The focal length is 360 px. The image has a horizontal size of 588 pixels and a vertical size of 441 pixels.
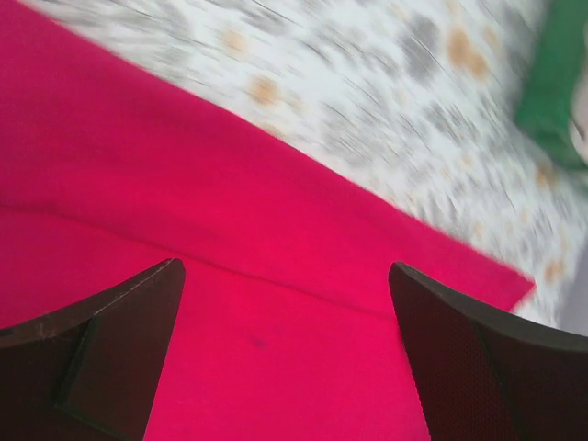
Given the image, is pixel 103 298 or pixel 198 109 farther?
pixel 198 109

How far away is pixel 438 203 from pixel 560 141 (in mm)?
189

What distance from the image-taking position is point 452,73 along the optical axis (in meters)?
0.370

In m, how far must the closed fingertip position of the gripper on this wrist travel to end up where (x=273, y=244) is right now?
0.139

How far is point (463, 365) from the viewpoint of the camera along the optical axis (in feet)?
0.283

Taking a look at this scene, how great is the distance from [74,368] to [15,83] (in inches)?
7.10

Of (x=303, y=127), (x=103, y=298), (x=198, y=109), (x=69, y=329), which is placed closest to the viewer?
(x=69, y=329)

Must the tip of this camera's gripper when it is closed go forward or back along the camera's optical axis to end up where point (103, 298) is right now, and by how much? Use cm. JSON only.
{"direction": "back", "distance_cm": 5.0}

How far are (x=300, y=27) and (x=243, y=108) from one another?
0.079m

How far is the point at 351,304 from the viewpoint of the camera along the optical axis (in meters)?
0.347

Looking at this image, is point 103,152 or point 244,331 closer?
point 103,152

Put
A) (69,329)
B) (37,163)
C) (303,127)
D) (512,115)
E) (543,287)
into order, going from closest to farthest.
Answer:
1. (69,329)
2. (37,163)
3. (303,127)
4. (512,115)
5. (543,287)

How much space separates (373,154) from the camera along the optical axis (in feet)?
1.083

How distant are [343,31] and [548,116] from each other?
0.289m

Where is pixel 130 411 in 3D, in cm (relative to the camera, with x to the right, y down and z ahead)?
(-4.4, 5.3, 10.1)

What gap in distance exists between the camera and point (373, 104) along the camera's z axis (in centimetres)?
31.9

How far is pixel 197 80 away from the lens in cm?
23.5

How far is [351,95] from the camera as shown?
11.99 inches

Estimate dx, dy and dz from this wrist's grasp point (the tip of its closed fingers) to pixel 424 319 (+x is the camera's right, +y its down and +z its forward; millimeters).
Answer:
(44, 12, -38)

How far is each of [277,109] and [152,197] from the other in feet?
0.363

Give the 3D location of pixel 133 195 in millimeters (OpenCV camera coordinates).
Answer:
(-96, -18, 226)

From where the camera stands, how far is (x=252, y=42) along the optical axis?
0.250m

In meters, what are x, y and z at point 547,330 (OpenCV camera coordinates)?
(0.057, 0.023, 0.078)

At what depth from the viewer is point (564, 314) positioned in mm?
661

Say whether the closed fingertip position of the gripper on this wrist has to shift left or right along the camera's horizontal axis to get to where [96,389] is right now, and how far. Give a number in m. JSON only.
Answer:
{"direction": "left", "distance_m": 0.043}

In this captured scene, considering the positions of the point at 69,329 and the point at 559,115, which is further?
the point at 559,115

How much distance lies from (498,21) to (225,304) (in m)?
0.419
